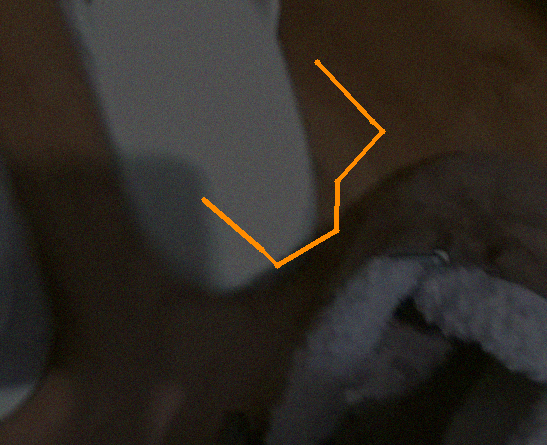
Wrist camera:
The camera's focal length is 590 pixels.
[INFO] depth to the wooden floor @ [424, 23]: 34.3 centimeters
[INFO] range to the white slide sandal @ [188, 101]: 25.7 centimeters
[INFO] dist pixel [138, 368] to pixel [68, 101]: 14.3 centimeters
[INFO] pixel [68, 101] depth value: 28.7 centimeters
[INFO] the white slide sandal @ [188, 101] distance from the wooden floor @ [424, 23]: 17.1 centimeters
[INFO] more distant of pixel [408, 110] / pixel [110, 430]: pixel [408, 110]
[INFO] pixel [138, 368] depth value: 24.2 centimeters
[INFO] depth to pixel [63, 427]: 22.8 centimeters
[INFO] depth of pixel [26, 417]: 22.6 centimeters
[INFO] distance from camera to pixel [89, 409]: 23.3 centimeters
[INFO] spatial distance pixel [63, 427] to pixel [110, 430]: 2.1 centimeters
